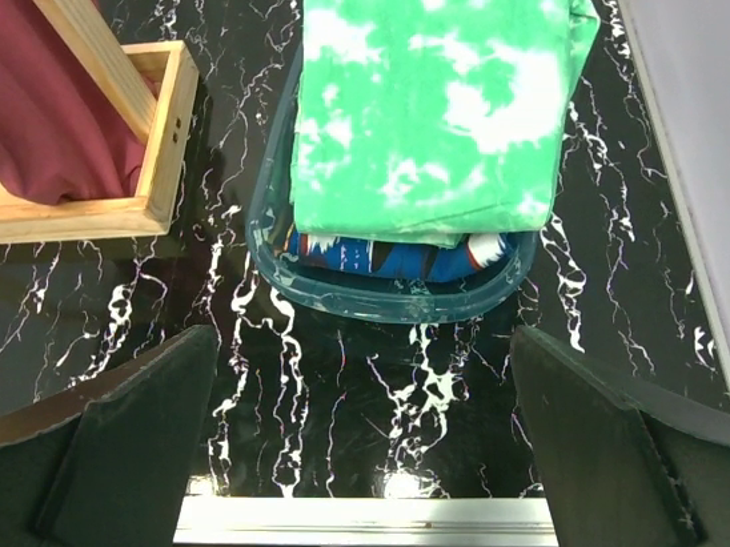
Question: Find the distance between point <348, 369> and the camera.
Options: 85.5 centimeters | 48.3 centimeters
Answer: 48.3 centimeters

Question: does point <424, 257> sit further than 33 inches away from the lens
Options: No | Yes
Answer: No

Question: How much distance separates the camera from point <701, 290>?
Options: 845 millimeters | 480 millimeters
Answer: 480 millimeters

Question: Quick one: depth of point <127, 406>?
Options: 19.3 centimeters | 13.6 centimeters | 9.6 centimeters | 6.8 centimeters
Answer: 9.6 centimeters

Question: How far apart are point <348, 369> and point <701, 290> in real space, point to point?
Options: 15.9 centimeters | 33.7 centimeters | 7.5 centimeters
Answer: 33.7 centimeters

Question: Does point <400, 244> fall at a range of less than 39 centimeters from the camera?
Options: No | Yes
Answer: No

